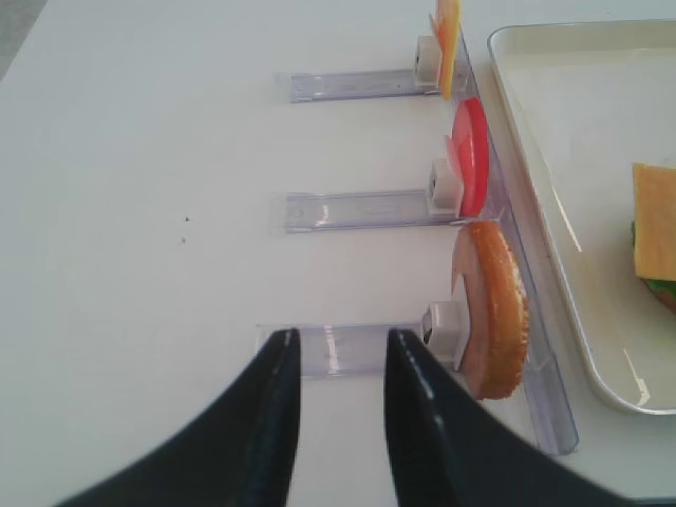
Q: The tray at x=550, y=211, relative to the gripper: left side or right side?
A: right
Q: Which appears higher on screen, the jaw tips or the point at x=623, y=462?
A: the jaw tips
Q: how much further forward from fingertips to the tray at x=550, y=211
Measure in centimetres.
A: 26.6 cm
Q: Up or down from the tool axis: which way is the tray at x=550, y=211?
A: down
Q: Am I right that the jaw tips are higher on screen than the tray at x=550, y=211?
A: no
